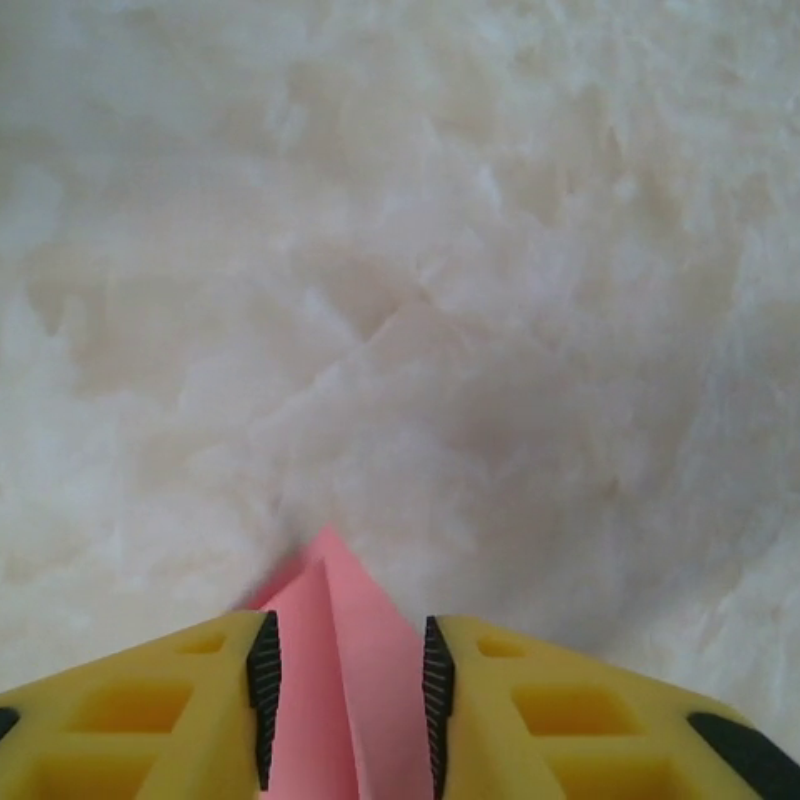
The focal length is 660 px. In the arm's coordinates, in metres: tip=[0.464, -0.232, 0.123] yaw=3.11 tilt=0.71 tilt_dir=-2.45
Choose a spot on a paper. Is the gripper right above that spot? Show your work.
Paper: at (334, 617)
Where the gripper would land: (146, 523)
Error right in the image: about 0.061 m
Error up in the image: about -0.037 m
Image right, in the arm's axes = (cos(yaw), sin(yaw)) = (cos(3.11), sin(3.11)) = (-1.000, 0.032)
Image up, in the arm's axes = (-sin(yaw), cos(yaw)) = (-0.032, -1.000)
Move = error right * image right + error up * image up = 0.061 * (-1.000, 0.032) + (-0.037) * (-0.032, -1.000) = (-0.060, 0.039) m
New position = tip + move = (0.464, -0.232) + (-0.060, 0.039) = (0.404, -0.193) m
Distance to move = sqrt((-0.060)^2 + 0.039^2) = 0.072 m
Lined up (within 0.02 m)? 0.072 >= 0.02, so no
